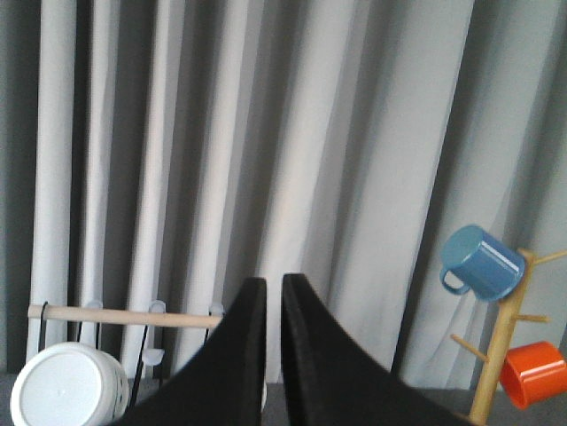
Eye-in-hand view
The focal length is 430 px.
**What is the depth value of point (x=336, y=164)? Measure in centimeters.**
60 centimeters from the camera.

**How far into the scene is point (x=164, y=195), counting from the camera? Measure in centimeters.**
Close to 57 centimeters.

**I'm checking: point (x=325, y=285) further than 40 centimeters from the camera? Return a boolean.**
True

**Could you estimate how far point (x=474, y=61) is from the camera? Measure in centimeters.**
I'd estimate 59 centimeters.

